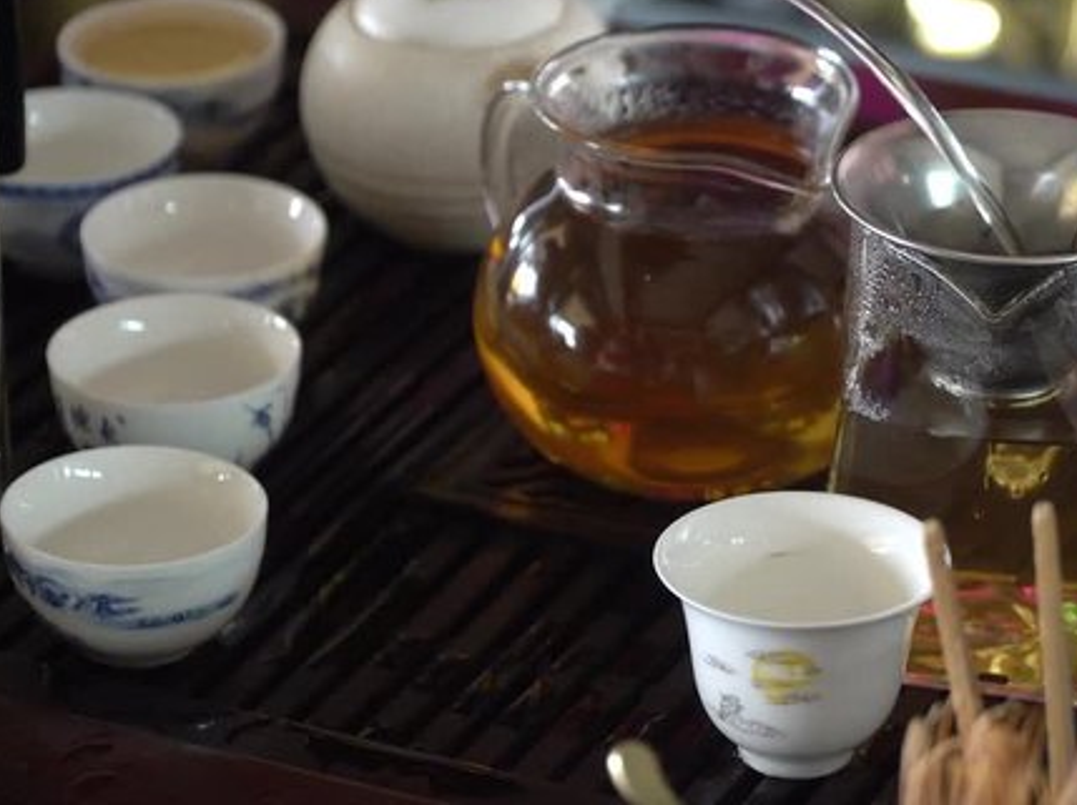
- From the camera, how far is the glass pitcher of tea seen at (1015, 377)? Answer in a sentence.
- The camera is 994 millimetres from the glass pitcher of tea seen at (1015, 377).
- From the camera, how far is the blue patterned teacup seen at (134, 547)? Answer in a sentence.
- The camera is 1045 millimetres from the blue patterned teacup seen at (134, 547).
- From the camera, how far is the white ceramic teacup seen at (797, 620)? Answer in a sentence.
- The camera is 988 millimetres from the white ceramic teacup seen at (797, 620).
- From the camera, how far is the white ceramic teapot seen at (430, 86)? Answer in a sentence.
- The camera is 1204 millimetres from the white ceramic teapot seen at (430, 86).
- From the camera, how far is the wooden tea utensil seen at (952, 630)? Answer in a sentence.
- The camera is 905 millimetres from the wooden tea utensil seen at (952, 630).
- From the camera, how far is the teapot lid seen at (463, 8)? Answer in a sentence.
- The camera is 1212 millimetres from the teapot lid seen at (463, 8).
